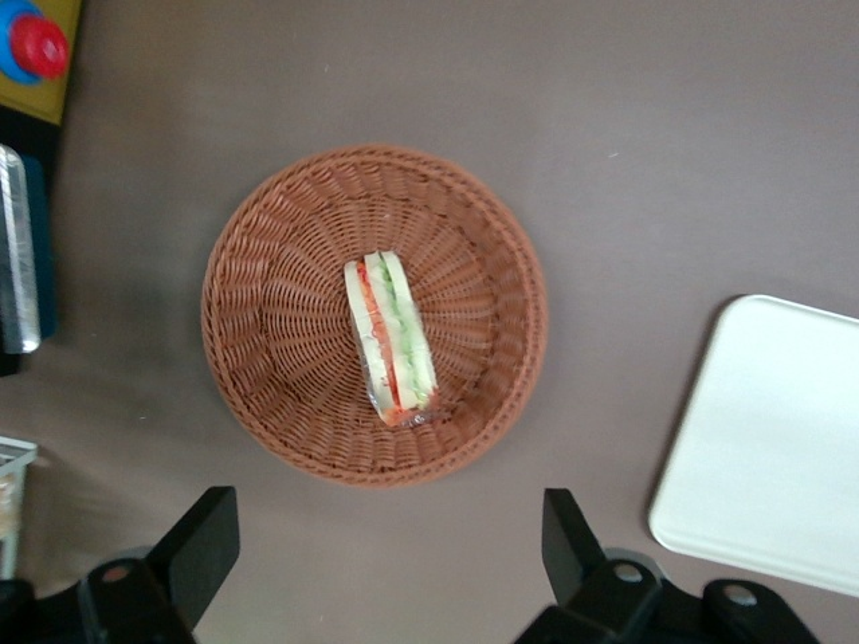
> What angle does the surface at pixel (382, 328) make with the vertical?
approx. 54 degrees
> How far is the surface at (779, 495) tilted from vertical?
approx. 90 degrees
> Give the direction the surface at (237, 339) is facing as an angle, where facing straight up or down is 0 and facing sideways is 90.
approx. 56 degrees
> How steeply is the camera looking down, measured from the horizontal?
approx. 81 degrees
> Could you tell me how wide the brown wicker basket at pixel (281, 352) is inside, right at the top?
approx. 27.6 cm
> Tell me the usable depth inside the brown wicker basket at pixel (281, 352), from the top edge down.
approx. 4.7 cm
